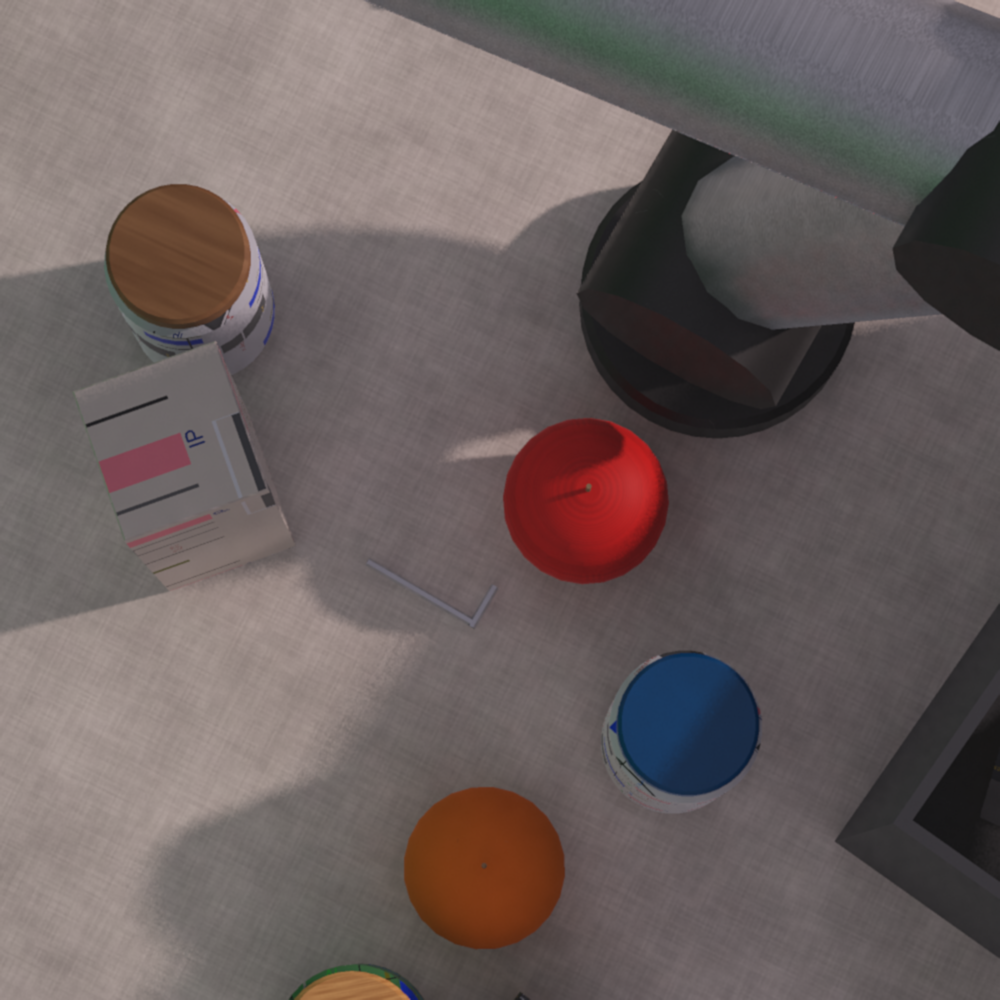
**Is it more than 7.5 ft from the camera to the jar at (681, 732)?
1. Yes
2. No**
2. No

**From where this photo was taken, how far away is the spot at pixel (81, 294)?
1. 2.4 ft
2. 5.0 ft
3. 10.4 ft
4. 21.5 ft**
2. 5.0 ft

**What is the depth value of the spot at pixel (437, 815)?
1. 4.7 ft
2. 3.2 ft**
1. 4.7 ft

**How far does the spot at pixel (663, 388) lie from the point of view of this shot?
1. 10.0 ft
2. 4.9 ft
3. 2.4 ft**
2. 4.9 ft

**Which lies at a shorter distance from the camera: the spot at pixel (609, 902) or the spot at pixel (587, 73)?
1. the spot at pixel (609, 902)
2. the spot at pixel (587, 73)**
2. the spot at pixel (587, 73)

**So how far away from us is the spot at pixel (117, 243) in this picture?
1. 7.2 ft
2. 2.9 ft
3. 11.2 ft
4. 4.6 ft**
4. 4.6 ft

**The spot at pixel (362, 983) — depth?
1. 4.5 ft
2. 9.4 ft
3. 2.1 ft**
1. 4.5 ft

